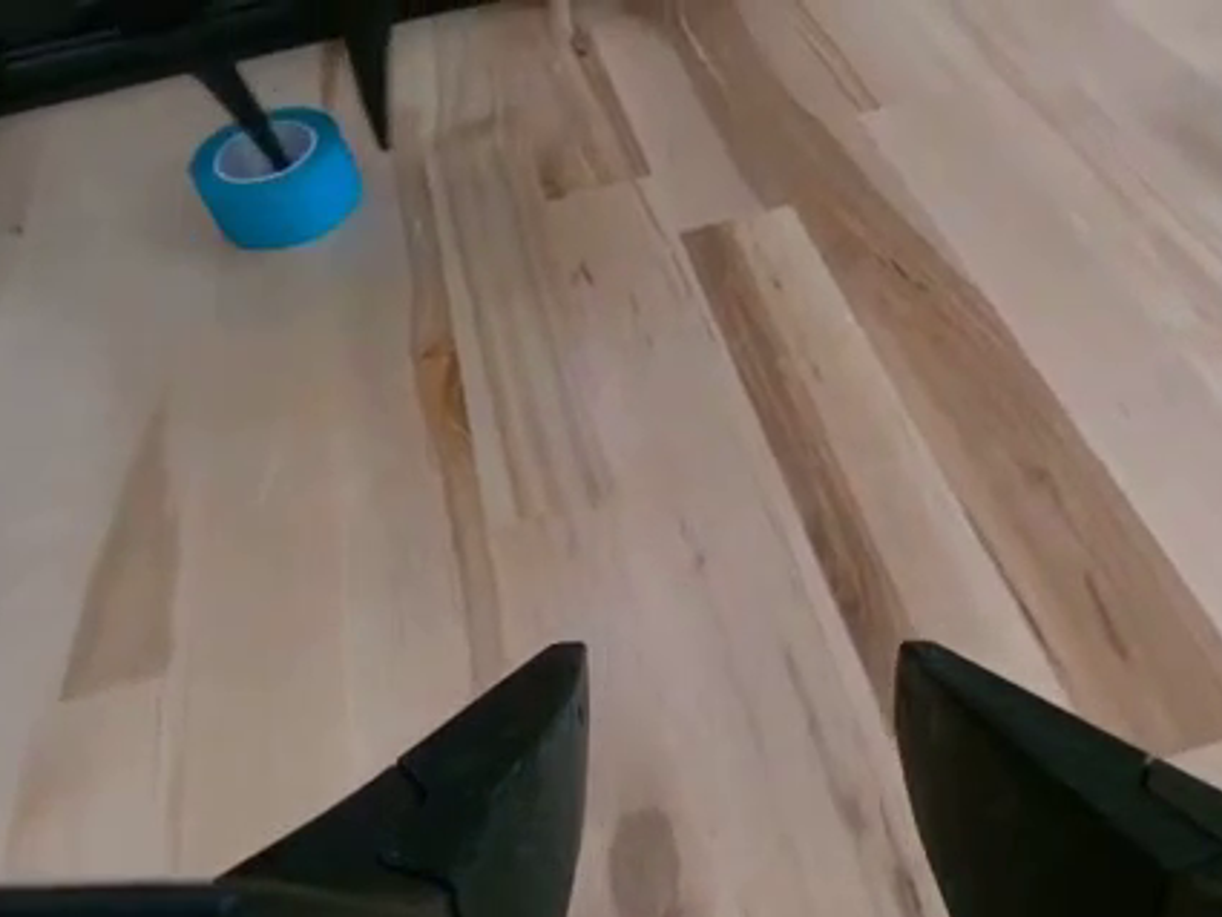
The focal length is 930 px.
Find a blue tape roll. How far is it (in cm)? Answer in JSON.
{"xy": [277, 211], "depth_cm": 35.7}
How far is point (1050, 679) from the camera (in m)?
0.229
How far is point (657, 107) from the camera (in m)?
0.400
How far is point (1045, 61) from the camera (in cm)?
38.9
